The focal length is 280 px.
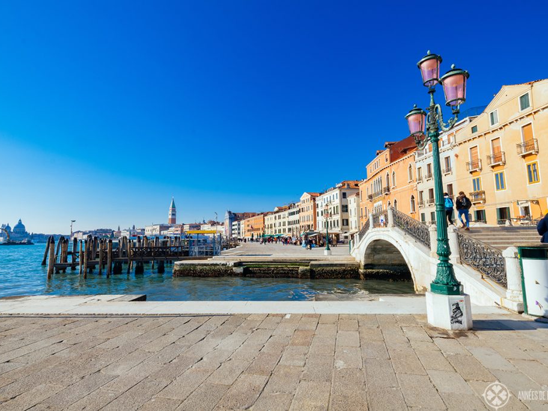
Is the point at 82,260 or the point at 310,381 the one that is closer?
the point at 310,381

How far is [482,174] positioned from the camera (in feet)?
75.0

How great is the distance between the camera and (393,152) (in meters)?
34.2

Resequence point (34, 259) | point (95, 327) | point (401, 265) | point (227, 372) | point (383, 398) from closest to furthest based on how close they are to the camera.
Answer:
point (383, 398)
point (227, 372)
point (95, 327)
point (401, 265)
point (34, 259)

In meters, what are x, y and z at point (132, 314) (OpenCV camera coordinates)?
(-2.79, 2.15, 5.47)

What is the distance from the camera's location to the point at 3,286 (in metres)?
20.1

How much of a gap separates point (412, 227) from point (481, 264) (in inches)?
240

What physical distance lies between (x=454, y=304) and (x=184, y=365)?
3.99 m

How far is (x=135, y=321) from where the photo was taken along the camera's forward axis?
5.06 meters

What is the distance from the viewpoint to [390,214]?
15378mm

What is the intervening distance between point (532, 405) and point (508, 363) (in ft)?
3.01

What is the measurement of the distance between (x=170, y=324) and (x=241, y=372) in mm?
2359

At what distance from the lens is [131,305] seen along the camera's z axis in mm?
6297

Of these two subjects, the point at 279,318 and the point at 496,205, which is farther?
the point at 496,205

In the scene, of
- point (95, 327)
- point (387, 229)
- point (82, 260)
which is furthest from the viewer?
point (82, 260)

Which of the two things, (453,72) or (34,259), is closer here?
(453,72)

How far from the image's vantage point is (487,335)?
407 centimetres

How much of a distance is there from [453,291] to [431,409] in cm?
263

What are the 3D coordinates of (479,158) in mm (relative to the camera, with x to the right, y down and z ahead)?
(16767, -3822, 23026)

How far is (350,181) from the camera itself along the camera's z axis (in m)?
61.1

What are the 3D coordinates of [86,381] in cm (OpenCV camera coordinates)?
(-195, 182, 288)

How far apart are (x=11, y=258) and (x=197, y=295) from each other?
187 feet

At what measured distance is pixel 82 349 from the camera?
3.76m
